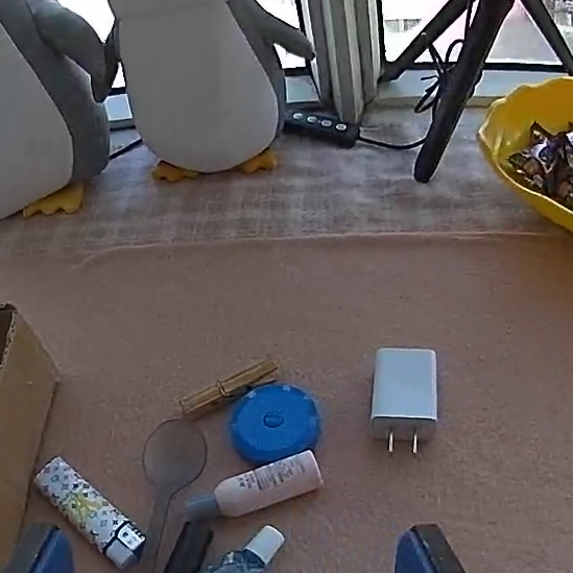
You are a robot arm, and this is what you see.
**If the white charger and the patterned lighter were packed into a tray keeping their left-to-right order from the photo, which end would the patterned lighter go in, right or left? Format: JSON**
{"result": "left"}

**Which is horizontally closer to the image's right edge, the white charger or the patterned lighter? Format: JSON**
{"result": "the white charger"}

**Using screen coordinates where y increases downward, is the dy needed to move a cursor from the patterned lighter to the round blue lid positive or negative? Format: JSON**
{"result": "negative"}

**Rotating the picture 90 degrees counterclockwise, which would sit farther left, the patterned lighter or the round blue lid? Format: JSON**
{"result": "the round blue lid"}

